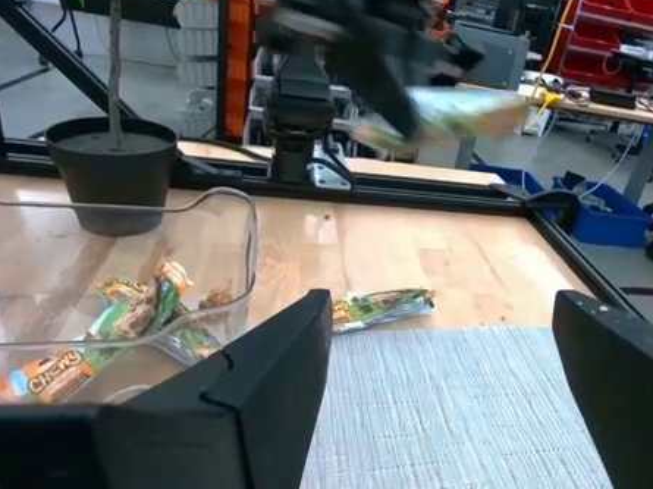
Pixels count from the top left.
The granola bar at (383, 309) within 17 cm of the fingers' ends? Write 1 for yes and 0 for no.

0

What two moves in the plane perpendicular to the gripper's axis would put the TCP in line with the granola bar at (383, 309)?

left 2.4 cm, down 17.3 cm

